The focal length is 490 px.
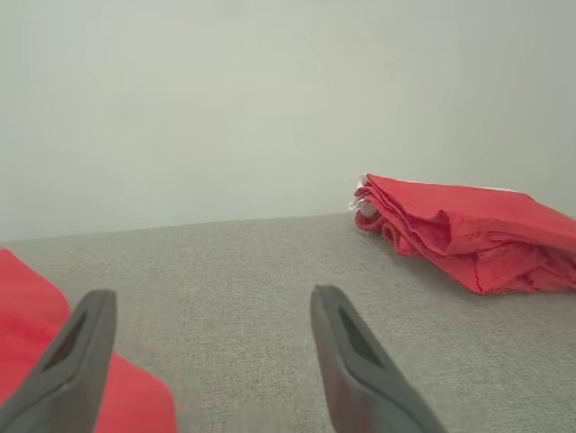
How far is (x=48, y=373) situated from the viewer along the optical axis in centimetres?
7.8

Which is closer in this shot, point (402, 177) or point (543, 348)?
point (543, 348)

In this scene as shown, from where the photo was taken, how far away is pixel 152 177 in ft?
1.949

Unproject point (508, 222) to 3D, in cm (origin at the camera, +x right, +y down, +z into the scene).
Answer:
(12.7, 0.4, 29.7)

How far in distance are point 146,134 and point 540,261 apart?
1.425 feet

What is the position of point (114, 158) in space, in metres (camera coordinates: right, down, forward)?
(-0.208, -0.071, 0.581)

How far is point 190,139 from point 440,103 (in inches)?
11.71

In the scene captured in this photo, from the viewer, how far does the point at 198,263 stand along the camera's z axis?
36.9cm

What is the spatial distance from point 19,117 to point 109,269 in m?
0.302

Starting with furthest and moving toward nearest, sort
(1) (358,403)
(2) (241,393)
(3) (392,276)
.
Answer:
(3) (392,276) → (2) (241,393) → (1) (358,403)

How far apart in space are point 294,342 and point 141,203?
388 millimetres

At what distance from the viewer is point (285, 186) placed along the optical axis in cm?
62.1

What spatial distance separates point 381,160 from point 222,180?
0.647 feet

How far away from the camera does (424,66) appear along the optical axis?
59.9 centimetres

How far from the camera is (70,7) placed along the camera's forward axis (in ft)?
1.729

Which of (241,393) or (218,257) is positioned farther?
(218,257)

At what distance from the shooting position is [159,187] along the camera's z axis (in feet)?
1.966

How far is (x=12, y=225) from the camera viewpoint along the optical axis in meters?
0.587

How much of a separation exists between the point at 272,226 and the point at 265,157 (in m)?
0.182

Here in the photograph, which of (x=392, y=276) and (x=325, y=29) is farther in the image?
(x=325, y=29)

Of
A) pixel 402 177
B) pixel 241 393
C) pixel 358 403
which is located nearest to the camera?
pixel 358 403

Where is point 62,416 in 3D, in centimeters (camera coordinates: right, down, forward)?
(-3.8, 3.3, 7.4)

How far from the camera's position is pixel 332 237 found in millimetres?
418
